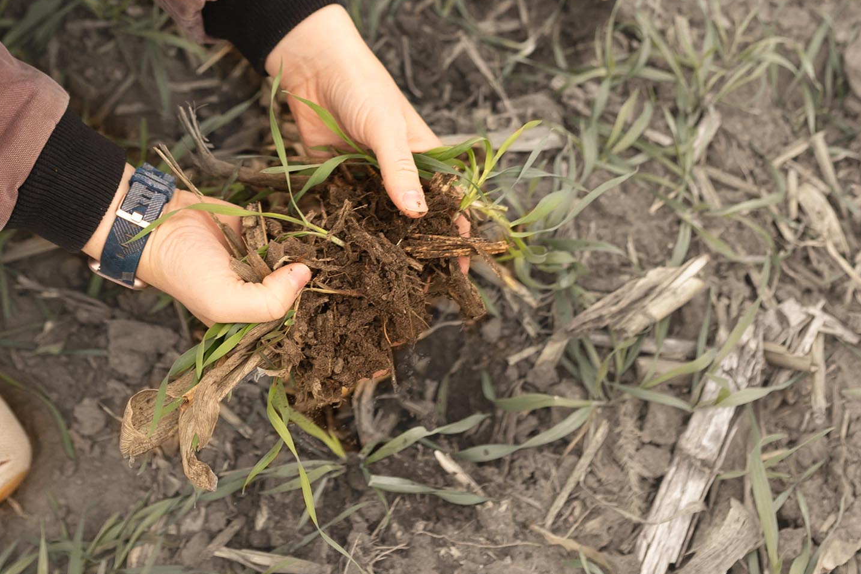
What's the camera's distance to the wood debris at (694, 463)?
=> ~27.4 inches
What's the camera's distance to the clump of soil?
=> ~24.7 inches
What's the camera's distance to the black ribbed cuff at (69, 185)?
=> ~25.2 inches
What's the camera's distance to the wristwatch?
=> ~25.8 inches
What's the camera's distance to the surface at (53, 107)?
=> ~24.9 inches
